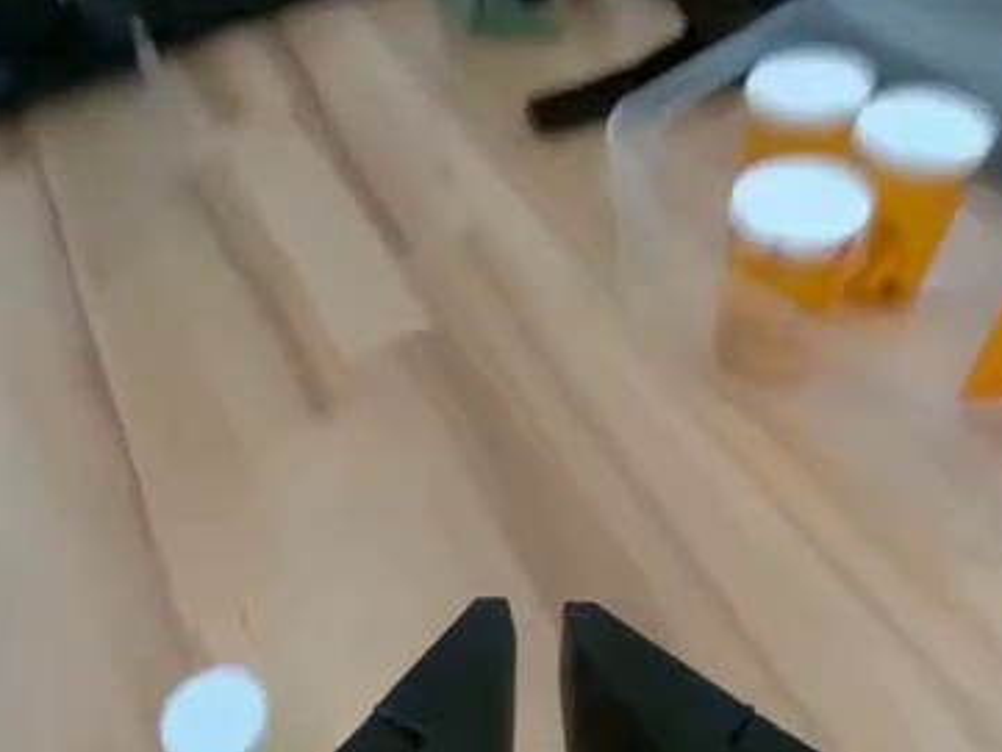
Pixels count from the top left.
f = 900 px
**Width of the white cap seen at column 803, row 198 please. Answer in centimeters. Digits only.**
4.6

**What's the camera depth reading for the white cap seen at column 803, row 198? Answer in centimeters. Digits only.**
30.5

